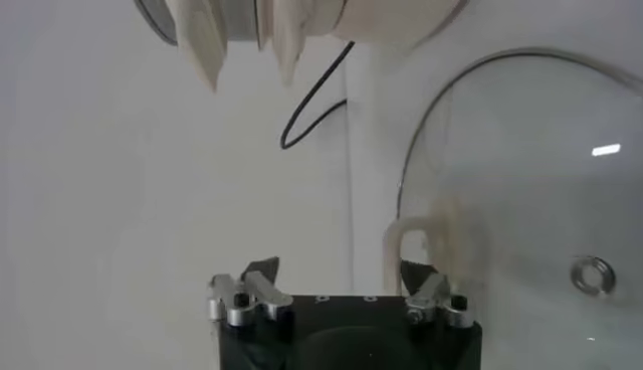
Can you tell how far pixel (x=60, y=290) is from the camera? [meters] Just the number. 0.482
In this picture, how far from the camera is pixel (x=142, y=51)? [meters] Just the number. 0.516
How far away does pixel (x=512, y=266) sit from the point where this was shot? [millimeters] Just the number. 186
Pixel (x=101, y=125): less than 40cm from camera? No
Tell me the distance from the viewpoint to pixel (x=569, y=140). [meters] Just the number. 0.147
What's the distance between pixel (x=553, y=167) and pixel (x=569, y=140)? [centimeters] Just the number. 1.5
